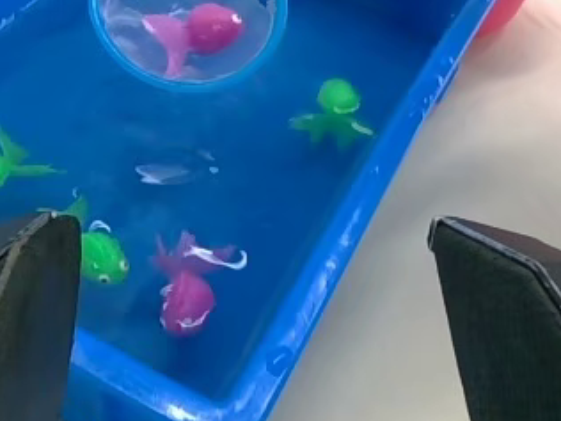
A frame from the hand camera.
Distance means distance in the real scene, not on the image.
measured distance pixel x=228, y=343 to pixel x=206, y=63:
10.3 centimeters.
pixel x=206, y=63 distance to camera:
25.7 centimeters.
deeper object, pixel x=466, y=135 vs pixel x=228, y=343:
Pixel x=466, y=135.
